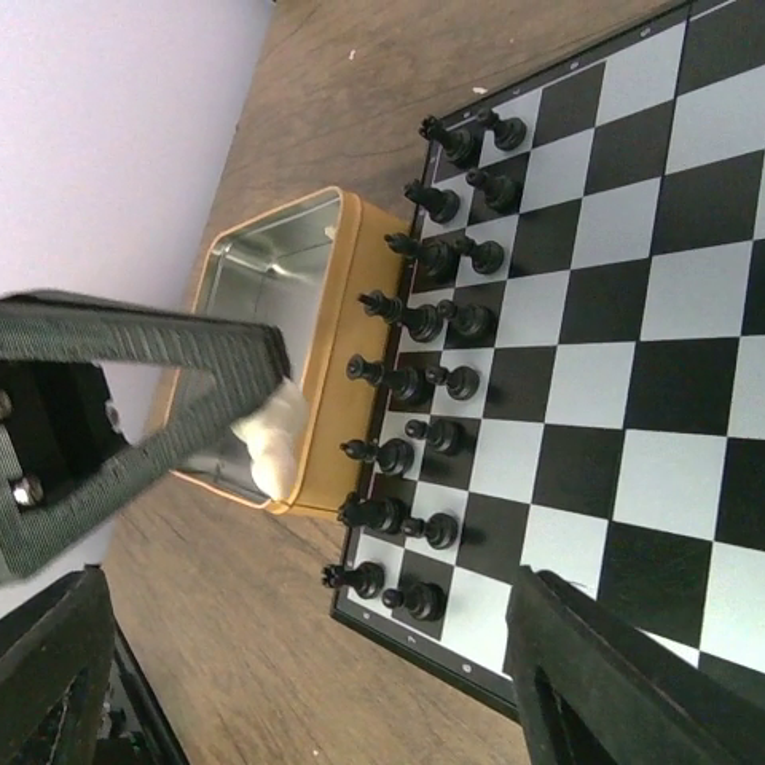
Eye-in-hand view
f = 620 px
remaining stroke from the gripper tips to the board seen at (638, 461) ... 4 inches.
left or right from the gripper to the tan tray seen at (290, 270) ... Left.
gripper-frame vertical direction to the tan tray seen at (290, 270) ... Down.
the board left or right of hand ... Right.
